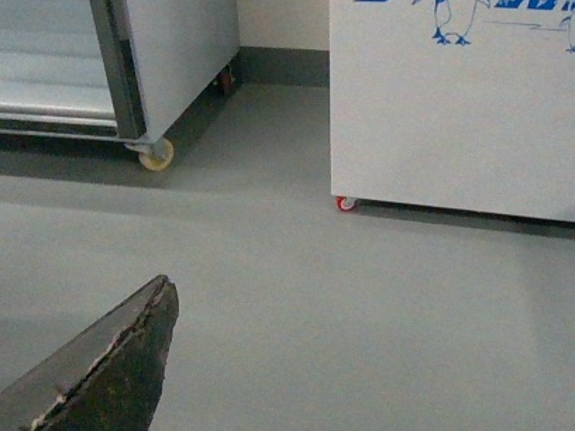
| camera-to-pixel (522,307) distance | 77 centimetres |
| depth at pixel (161,278) | 10 centimetres |
| nearest pick (pixel (96,116), pixel (534,390)) | Pixel (534,390) |
| straight-line distance pixel (522,307) to pixel (96,116) | 76 centimetres |
| pixel (548,235) depth (from camera) | 88 centimetres |
